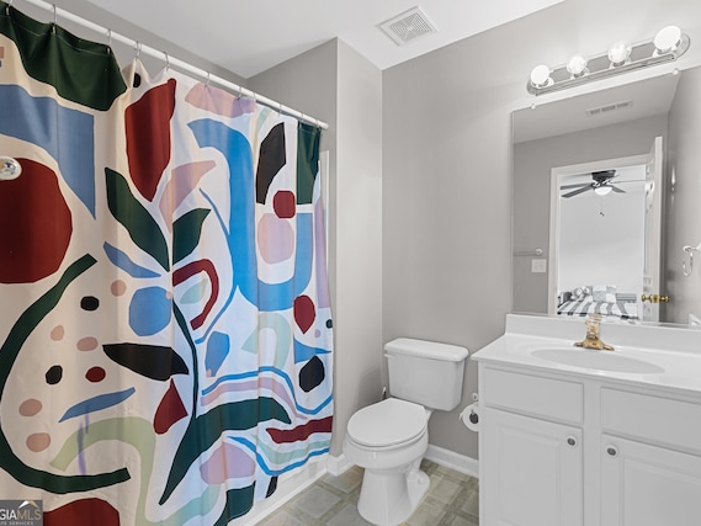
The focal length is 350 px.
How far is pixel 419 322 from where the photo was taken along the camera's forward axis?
2196 mm

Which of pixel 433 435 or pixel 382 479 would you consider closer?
pixel 382 479

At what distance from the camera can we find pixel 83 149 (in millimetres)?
1264

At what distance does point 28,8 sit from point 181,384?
69.6 inches

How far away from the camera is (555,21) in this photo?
5.64 feet

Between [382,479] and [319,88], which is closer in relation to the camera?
[382,479]

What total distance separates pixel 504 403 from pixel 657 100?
1.45m

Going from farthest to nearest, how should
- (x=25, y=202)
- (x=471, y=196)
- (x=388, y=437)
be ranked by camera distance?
(x=471, y=196), (x=388, y=437), (x=25, y=202)

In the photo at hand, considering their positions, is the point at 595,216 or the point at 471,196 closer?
the point at 595,216

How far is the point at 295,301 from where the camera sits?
1918 millimetres

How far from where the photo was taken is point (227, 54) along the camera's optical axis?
220 centimetres

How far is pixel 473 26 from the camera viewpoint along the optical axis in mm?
1890

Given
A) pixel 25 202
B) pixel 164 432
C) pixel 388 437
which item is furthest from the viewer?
pixel 388 437

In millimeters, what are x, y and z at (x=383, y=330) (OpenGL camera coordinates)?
(225, -455, -2364)

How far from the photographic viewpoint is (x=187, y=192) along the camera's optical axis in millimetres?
1498

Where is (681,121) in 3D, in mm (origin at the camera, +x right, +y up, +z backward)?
(1397, 597, -1457)

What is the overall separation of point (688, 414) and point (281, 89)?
250cm

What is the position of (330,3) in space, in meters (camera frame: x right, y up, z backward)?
(-0.10, 1.28, -1.75)

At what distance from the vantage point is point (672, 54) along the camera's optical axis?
1.43 meters

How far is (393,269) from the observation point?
7.59 feet

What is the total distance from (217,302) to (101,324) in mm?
417

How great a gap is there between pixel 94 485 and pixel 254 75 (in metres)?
2.41

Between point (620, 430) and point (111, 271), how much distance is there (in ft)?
6.02
